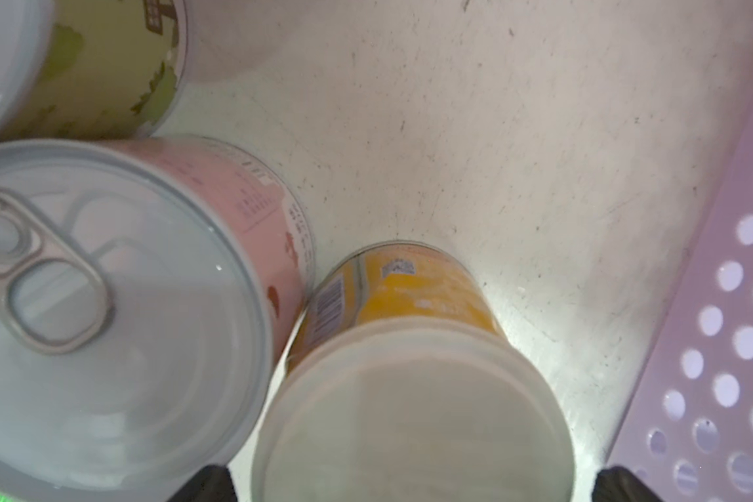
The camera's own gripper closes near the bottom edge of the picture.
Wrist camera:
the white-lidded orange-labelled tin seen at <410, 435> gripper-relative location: 0.0 centimeters to the right, 1.8 centimeters up, 0.2 centimeters back
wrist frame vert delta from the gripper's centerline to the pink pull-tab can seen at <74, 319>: 3.6 centimeters up
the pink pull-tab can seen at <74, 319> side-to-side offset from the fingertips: 6.6 centimeters to the left
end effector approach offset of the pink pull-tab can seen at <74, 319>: 0.9 centimeters
